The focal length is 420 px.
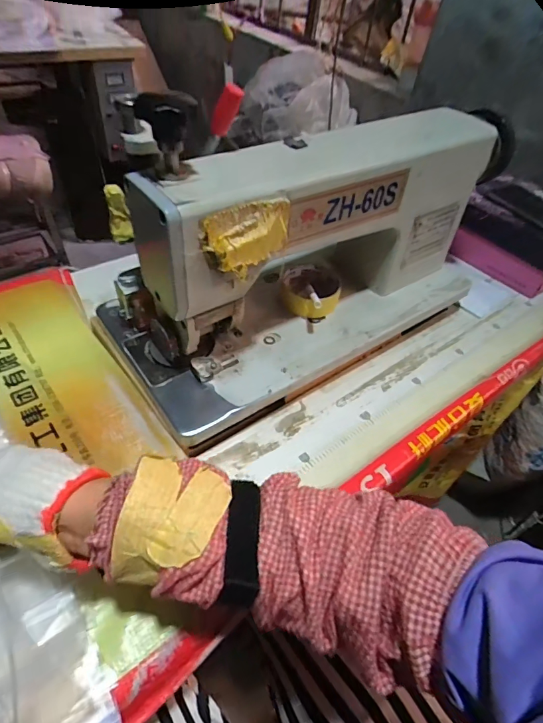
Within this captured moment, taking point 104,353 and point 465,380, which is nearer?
point 104,353

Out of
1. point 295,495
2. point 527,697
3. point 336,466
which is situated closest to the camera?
point 527,697

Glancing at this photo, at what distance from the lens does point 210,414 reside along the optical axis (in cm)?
44.6

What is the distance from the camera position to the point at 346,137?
1.539 feet

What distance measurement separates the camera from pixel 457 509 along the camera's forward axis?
128.1 centimetres

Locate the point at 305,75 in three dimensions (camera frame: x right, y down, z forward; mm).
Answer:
(111, -949, 1397)

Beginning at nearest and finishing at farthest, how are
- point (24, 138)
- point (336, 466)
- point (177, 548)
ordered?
point (177, 548) < point (336, 466) < point (24, 138)

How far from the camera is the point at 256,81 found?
1.38 metres

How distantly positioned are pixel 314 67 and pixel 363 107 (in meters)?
0.23

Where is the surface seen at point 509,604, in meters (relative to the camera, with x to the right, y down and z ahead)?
(0.113, 0.115, 0.200)

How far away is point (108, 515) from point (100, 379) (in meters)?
0.25

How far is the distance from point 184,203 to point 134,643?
13.53 inches

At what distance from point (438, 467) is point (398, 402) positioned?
0.45m

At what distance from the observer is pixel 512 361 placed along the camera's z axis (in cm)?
60.8

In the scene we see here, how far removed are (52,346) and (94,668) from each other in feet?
1.14

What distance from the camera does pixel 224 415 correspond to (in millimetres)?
443

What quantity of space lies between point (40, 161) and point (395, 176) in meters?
1.39

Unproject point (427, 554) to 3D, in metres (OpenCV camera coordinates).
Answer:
(0.087, 0.108, 0.235)

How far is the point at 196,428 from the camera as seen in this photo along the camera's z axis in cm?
43.3

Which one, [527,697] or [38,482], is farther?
[38,482]

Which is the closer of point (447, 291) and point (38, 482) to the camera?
point (38, 482)

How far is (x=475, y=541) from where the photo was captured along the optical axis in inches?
9.95

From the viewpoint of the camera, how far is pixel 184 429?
0.43 m
